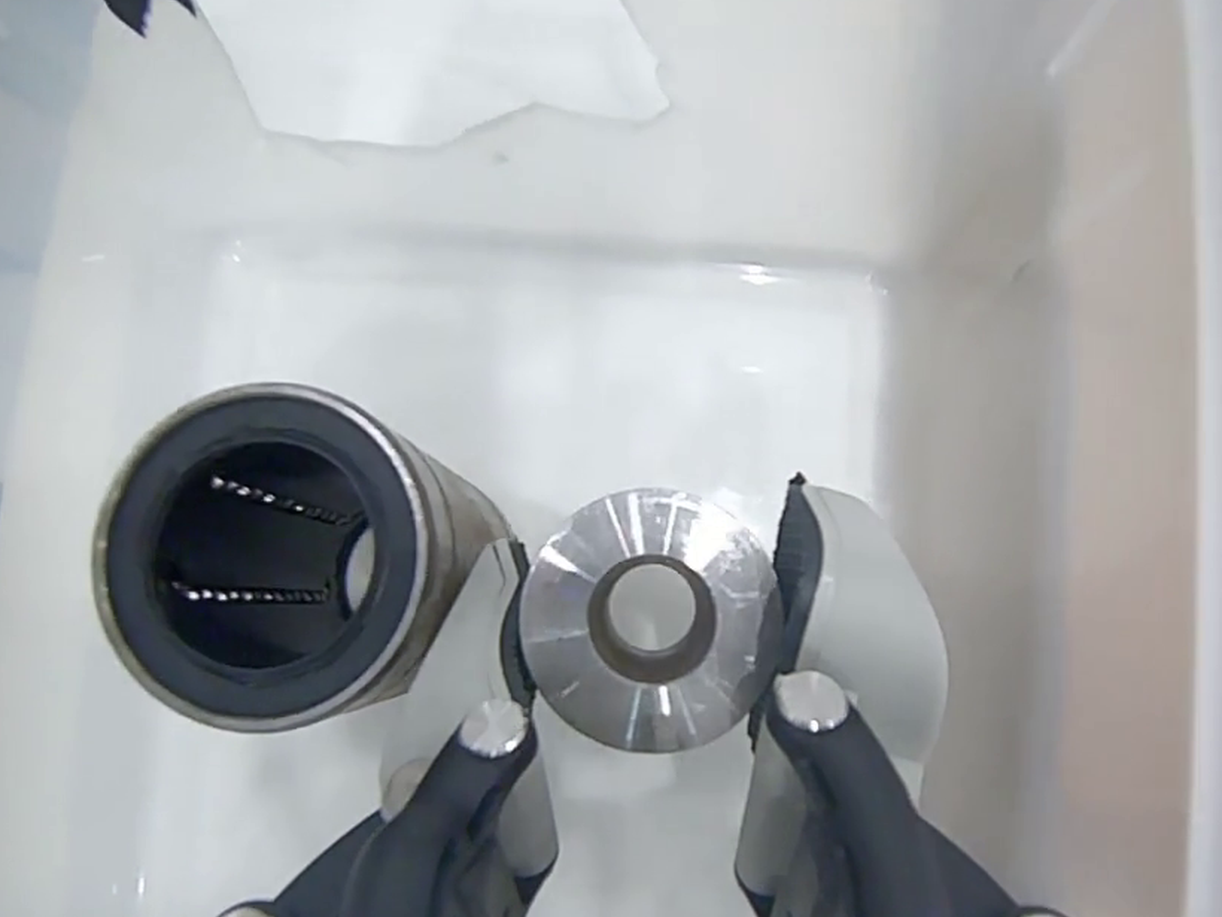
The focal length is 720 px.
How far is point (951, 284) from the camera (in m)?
0.154
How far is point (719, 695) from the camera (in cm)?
11.2
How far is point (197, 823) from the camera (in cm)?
16.6
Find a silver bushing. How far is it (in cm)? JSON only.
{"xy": [580, 625], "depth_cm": 11.2}
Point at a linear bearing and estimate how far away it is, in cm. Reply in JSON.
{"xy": [264, 664], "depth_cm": 11.1}
